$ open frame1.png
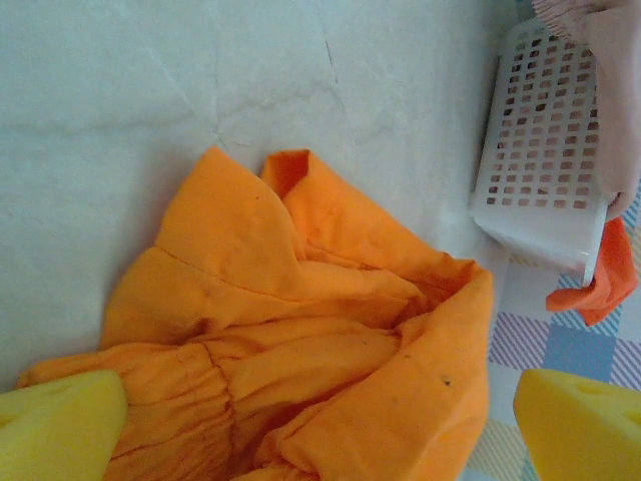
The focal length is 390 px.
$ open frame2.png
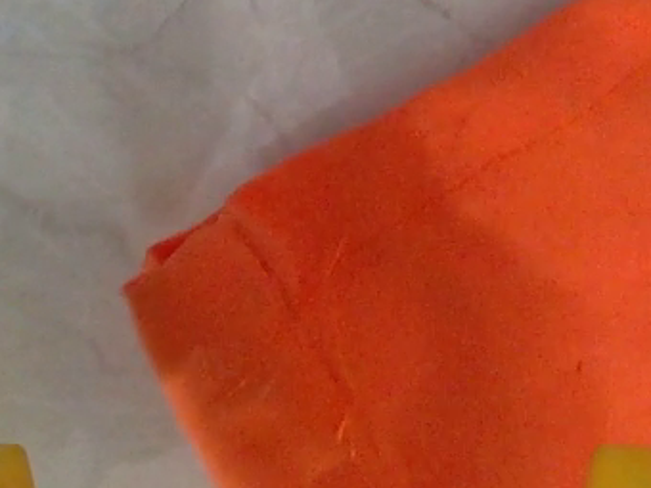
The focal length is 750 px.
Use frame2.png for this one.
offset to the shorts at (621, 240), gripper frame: 5.1 cm to the right, 1.4 cm up, 3.8 cm forward.
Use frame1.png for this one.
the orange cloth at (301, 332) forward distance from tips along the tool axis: 4.0 cm.
